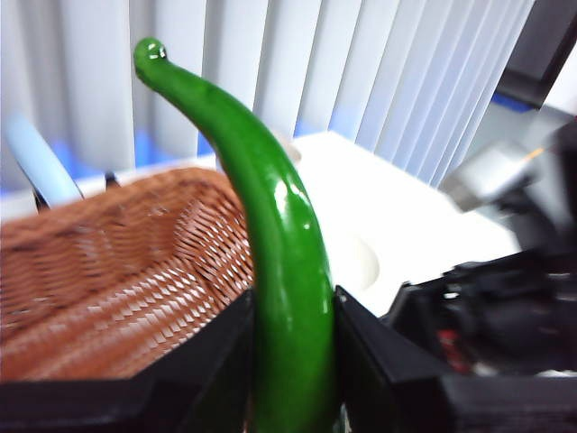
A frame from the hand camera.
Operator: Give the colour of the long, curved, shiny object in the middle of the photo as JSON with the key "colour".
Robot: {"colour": "green"}
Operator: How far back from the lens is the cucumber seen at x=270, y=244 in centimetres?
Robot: 11.2 centimeters.
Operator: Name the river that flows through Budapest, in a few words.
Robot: The Danube
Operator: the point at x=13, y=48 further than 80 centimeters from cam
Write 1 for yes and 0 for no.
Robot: 0
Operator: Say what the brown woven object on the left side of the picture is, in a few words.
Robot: A wicker basket
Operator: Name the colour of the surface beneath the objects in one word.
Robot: White
